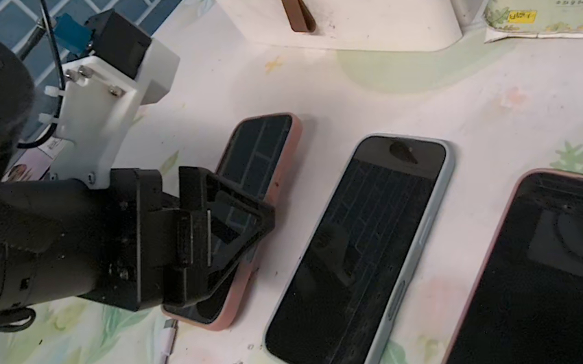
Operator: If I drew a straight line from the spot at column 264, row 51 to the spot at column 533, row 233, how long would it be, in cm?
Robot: 34.3 cm.
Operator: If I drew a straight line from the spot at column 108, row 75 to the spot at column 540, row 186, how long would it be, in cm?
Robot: 23.3 cm.
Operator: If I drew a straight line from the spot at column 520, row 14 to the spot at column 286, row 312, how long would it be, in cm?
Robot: 24.6 cm.
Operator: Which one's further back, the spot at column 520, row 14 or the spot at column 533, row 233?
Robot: The spot at column 520, row 14.
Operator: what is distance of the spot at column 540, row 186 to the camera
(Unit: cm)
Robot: 23.3 cm.
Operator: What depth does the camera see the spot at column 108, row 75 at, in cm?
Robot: 25.1 cm.
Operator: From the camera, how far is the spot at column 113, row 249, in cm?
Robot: 24.9 cm.
